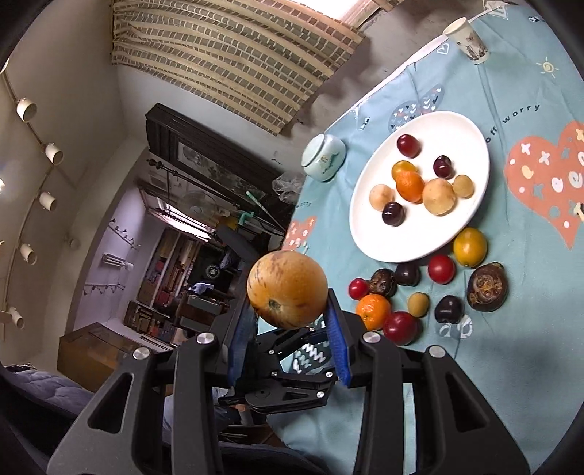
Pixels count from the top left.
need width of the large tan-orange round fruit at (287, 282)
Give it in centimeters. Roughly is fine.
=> 4cm
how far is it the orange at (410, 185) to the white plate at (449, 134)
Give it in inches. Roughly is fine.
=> 4in
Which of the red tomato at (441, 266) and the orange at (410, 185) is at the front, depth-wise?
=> The red tomato
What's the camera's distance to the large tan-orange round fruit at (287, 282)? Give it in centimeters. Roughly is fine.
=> 10cm
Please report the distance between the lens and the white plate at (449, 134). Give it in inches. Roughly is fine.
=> 10in
